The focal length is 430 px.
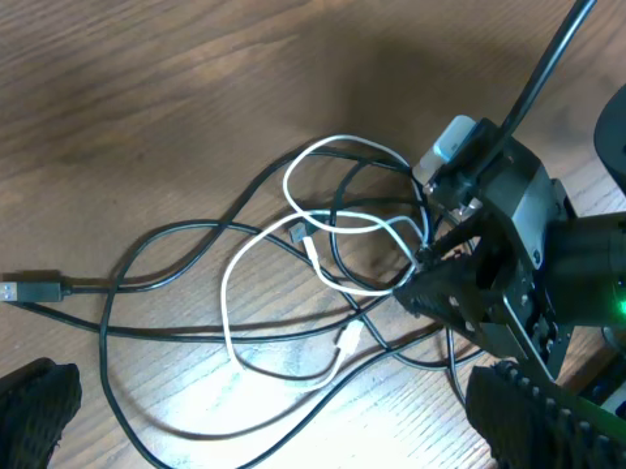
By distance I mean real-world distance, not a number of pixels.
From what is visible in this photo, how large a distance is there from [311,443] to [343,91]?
0.277 m

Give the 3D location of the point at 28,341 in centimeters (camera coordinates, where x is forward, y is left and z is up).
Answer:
(26.9, 19.2, -7.3)

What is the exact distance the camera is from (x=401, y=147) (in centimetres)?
36.0

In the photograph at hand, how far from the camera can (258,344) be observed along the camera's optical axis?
312mm

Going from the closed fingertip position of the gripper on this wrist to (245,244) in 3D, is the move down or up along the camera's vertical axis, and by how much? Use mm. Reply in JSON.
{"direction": "up", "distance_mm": 27}

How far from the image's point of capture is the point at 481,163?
21.2 centimetres

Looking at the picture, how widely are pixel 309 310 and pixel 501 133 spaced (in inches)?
7.08

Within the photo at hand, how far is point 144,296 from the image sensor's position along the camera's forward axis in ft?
0.960

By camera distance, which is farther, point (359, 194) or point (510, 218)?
point (359, 194)

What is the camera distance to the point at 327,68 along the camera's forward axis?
0.349m

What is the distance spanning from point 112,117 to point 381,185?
21.4 cm

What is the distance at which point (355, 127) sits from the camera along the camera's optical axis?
0.350m

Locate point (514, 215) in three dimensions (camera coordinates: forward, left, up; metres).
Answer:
(0.209, -0.095, 0.009)

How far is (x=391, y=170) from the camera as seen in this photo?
14.02 inches

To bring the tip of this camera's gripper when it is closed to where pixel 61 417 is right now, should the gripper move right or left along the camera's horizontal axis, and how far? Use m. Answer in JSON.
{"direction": "left", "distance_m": 0.041}

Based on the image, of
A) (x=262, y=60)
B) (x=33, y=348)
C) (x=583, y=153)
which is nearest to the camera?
(x=33, y=348)

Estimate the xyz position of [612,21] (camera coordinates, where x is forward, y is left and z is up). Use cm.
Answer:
(43.7, -29.1, 20.9)

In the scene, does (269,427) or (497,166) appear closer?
(497,166)

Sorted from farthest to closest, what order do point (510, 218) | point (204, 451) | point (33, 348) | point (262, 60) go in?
point (262, 60) > point (204, 451) > point (33, 348) > point (510, 218)

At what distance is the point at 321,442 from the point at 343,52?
31.0 cm

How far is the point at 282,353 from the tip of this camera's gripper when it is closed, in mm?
229

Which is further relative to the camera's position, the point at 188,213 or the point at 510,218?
the point at 188,213

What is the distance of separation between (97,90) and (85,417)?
0.232m

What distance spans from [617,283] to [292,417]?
0.727ft

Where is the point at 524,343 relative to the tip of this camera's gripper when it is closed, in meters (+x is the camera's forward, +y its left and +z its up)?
(0.123, -0.113, -0.020)

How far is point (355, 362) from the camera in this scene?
1.089 ft

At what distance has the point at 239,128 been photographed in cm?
32.3
